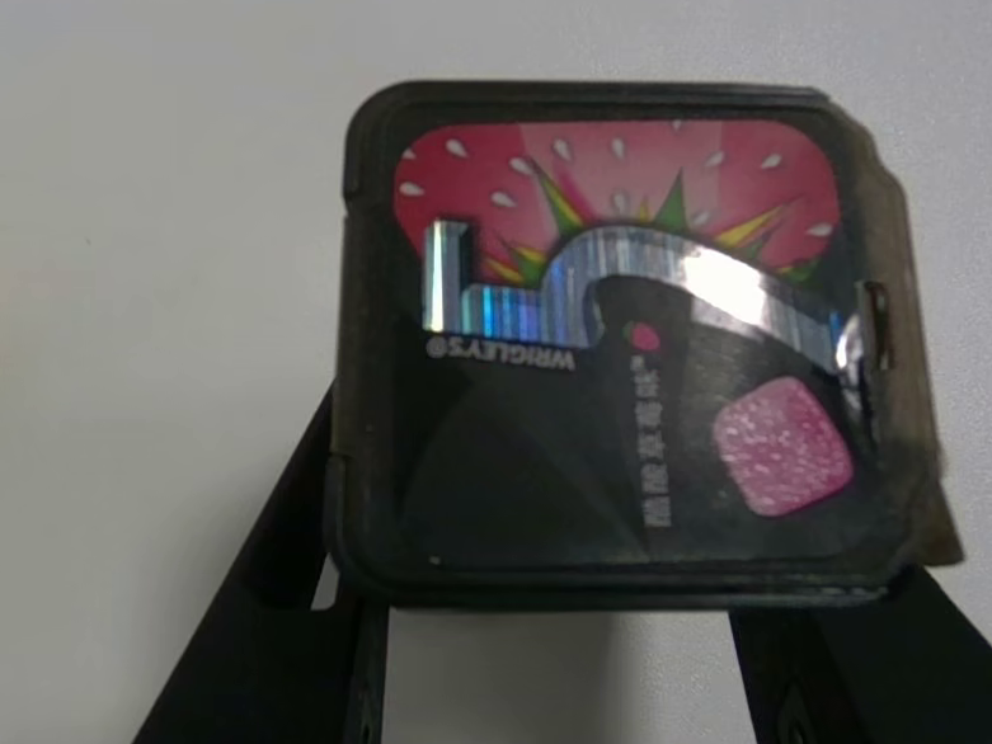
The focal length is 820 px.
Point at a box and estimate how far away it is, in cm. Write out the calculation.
Pixel: (619, 343)
Edges: (642, 83), (642, 608)
Apparent span = 608 - 83 = 525 px
Physical span ≈ 5.3 cm
Depth = focal length · physical span / apparent span = 820 · 5.3 / 525 = 8.3 cm
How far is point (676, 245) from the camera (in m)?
0.081
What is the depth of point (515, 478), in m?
0.075
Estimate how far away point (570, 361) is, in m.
0.078
